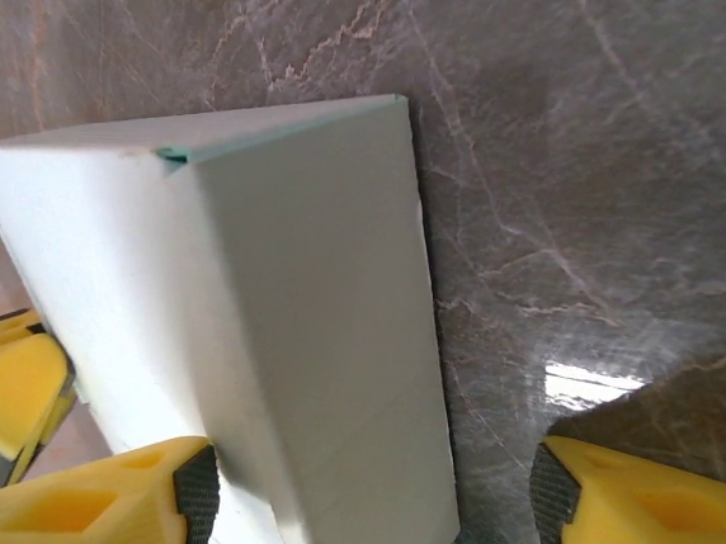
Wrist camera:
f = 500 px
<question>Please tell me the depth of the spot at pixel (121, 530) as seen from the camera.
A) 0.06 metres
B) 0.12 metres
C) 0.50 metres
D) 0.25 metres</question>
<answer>A</answer>
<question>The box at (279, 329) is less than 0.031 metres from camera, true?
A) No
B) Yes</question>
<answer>A</answer>
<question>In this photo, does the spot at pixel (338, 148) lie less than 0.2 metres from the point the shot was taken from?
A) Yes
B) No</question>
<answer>A</answer>
